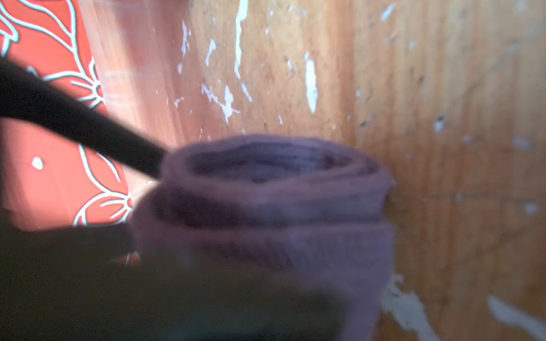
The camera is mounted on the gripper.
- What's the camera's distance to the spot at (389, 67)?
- 6.0 cm
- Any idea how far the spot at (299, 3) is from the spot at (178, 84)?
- 12.1 cm
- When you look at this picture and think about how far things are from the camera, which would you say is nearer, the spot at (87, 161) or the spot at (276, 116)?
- The spot at (276, 116)
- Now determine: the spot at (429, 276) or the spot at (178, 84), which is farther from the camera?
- The spot at (178, 84)
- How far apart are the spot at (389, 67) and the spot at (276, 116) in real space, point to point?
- 4.6 cm
